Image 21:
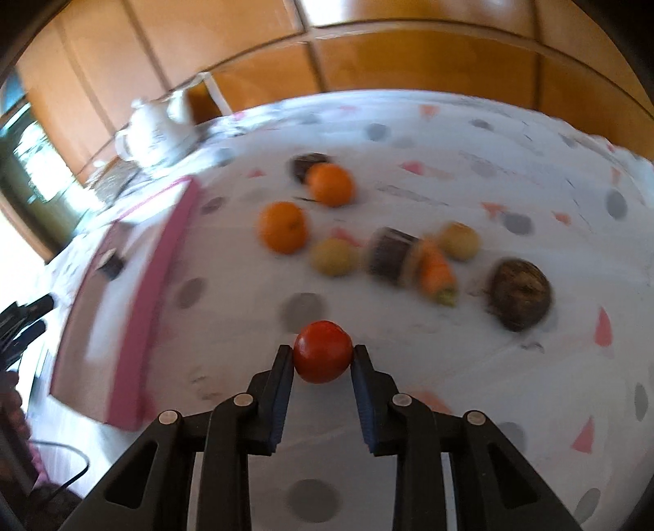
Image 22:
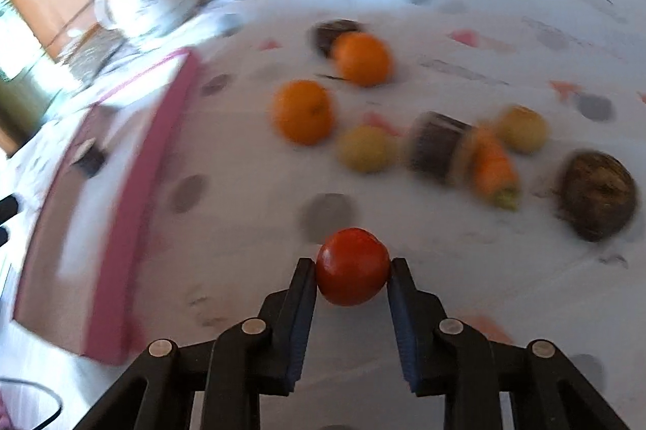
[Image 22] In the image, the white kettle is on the left.
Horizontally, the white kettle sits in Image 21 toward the left.
